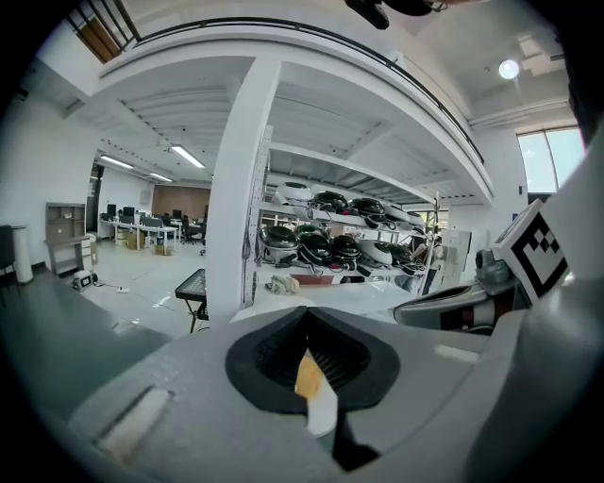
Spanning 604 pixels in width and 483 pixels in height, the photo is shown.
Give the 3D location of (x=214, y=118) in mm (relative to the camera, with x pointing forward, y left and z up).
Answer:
(1601, 1404, 1885)

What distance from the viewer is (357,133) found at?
1823mm

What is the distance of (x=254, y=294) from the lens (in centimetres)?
122.9

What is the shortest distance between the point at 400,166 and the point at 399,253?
2.218 m

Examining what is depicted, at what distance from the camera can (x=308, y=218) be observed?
87.9 cm

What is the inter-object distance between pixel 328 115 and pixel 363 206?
141.8 cm

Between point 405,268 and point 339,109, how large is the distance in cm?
201.2

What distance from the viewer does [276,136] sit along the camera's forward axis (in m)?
2.151

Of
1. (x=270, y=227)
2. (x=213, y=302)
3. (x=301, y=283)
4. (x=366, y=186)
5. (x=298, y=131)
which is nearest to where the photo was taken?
(x=213, y=302)

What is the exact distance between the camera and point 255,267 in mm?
911

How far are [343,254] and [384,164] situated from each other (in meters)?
2.530

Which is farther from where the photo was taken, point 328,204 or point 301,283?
point 301,283

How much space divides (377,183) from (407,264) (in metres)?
0.900

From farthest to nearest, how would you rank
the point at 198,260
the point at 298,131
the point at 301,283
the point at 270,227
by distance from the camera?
the point at 198,260, the point at 298,131, the point at 301,283, the point at 270,227

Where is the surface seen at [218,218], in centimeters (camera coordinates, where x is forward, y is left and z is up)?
(72.9, 48.7, 11.8)

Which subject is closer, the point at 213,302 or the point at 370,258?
the point at 213,302

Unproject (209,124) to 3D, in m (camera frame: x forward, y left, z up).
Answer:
(1.717, 1.570, 1.910)

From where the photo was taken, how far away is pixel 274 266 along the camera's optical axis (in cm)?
93.3

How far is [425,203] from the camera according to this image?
1.366 metres

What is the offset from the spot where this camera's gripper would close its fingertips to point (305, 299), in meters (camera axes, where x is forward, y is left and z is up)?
(0.866, 0.006, -0.378)

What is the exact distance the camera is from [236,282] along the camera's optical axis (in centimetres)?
79.7

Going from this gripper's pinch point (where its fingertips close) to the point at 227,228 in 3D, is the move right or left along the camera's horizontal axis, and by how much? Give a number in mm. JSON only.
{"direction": "left", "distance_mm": 444}

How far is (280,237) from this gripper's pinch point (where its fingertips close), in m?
0.919

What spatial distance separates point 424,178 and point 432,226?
7.246ft

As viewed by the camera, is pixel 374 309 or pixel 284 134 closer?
pixel 374 309

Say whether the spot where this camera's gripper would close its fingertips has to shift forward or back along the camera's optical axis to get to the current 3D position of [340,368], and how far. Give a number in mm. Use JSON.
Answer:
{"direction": "back", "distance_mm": 46}

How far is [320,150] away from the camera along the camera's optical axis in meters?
2.514
